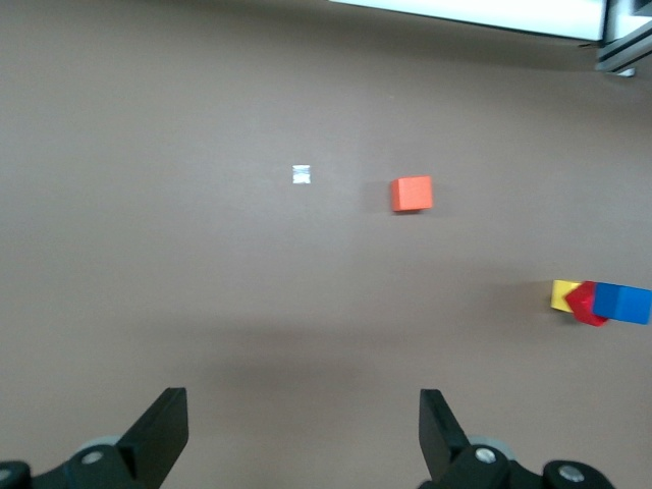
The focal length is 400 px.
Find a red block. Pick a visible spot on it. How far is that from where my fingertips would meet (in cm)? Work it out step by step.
Where the fingertips would meet: pixel (304, 398), depth ≈ 16.4 cm
Red block: pixel (581, 300), depth ≈ 60.7 cm
Forward = object depth − fingertip depth = 60.7 − 16.4 = 44.3 cm
Right of the fingertips ≈ 40.1 cm
Down from the fingertips ≈ 1.7 cm
Distance = √(forward² + right² + down²) = √(44.3² + 40.1² + 1.7²) = 59.8 cm
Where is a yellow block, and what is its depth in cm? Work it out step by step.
Location: (562, 287)
Edge pixels: (562, 309), (566, 281)
Apparent size = √((566 − 562)² + (309 − 281)²) = 28 px
Physical size ≈ 4.9 cm
Depth = focal length × physical size / apparent size = 400 × 4.9 / 28 = 70.0 cm
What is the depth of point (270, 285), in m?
0.637
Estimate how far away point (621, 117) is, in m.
0.683
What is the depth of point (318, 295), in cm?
64.5
